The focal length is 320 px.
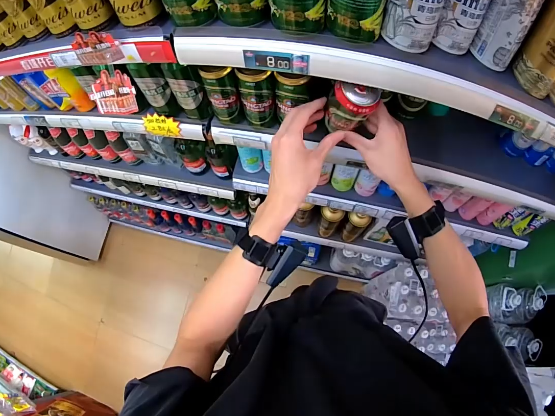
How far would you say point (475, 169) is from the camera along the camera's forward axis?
0.51 m

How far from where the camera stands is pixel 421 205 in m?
0.44

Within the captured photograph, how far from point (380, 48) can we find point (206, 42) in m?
0.21

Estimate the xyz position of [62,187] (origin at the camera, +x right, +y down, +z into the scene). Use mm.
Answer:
(-1024, -100, 1259)

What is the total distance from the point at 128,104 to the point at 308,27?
25.0 cm

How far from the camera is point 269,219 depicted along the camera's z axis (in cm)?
42.8

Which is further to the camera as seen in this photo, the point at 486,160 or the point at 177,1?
the point at 486,160

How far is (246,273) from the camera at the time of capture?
42.6 cm

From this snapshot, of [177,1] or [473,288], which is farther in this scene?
[473,288]

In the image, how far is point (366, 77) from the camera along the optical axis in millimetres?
330

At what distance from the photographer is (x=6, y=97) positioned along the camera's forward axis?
545mm

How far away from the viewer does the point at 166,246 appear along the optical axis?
1.70 meters

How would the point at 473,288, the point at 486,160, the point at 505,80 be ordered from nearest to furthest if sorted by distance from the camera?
the point at 505,80 < the point at 473,288 < the point at 486,160

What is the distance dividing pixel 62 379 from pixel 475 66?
7.601 feet

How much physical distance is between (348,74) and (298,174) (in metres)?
0.15

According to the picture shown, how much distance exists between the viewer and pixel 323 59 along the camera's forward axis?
0.33 m

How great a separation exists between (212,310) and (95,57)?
40.6 cm

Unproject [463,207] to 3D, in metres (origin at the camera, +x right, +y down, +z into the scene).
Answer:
(0.495, -0.003, 0.728)

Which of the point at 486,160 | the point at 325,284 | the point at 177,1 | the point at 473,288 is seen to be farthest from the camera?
the point at 325,284

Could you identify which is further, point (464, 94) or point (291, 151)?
point (291, 151)

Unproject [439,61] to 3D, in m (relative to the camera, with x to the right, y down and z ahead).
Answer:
(0.208, -0.178, 0.325)

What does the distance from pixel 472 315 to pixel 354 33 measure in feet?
1.37

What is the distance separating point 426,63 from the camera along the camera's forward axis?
32.6cm
